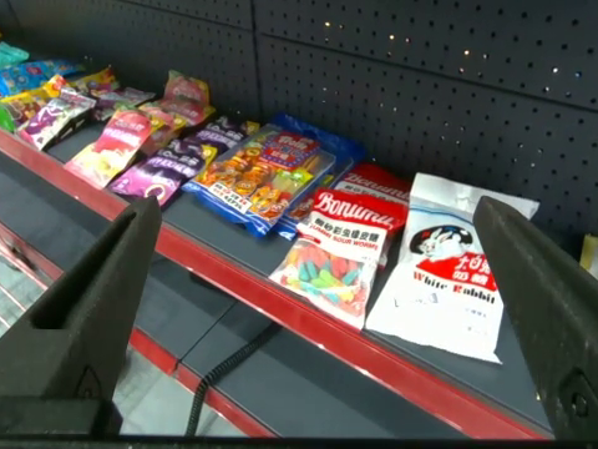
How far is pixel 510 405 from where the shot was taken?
0.408 m

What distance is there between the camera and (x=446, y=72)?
540 mm

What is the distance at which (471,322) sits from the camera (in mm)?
447

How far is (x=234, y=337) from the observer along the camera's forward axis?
3.044 ft

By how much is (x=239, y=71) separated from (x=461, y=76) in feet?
1.263

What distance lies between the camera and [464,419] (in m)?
0.428

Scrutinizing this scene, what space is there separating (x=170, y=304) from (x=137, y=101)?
1.562 feet

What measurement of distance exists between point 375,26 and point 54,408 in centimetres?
59.2

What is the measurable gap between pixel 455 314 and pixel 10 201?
4.378 feet

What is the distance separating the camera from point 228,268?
538mm

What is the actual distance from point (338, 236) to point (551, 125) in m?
0.293

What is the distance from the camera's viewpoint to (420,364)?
444 mm

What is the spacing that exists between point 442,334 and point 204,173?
0.396m

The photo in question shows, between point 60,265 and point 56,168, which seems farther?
point 60,265

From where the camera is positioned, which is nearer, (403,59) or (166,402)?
(403,59)

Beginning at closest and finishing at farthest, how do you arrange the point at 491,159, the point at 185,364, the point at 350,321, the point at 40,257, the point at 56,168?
1. the point at 350,321
2. the point at 491,159
3. the point at 56,168
4. the point at 185,364
5. the point at 40,257

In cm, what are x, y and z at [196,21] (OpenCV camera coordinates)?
(-18.3, -36.1, 72.2)

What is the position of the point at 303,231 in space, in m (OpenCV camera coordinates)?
(0.006, 0.010, 0.541)

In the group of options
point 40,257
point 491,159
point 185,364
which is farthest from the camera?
point 40,257

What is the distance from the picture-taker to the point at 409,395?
0.444 metres

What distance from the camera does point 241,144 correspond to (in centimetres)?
66.7

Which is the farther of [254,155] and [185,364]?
[185,364]

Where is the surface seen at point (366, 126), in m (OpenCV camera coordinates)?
(0.108, -0.155, 0.656)
